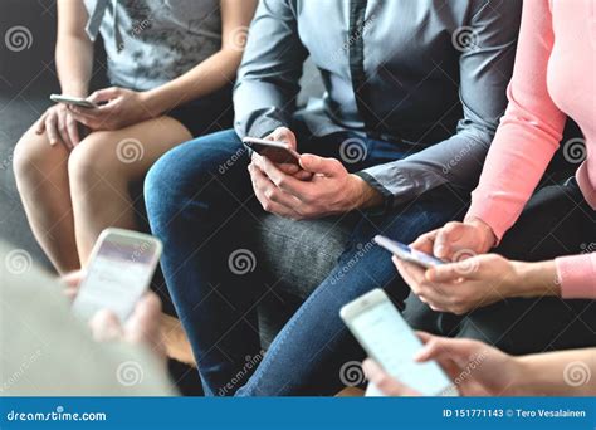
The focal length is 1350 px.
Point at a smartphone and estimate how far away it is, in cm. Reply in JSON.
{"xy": [394, 343], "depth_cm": 140.9}
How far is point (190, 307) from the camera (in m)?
1.51
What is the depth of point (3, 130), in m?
1.53
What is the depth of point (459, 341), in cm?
142.1
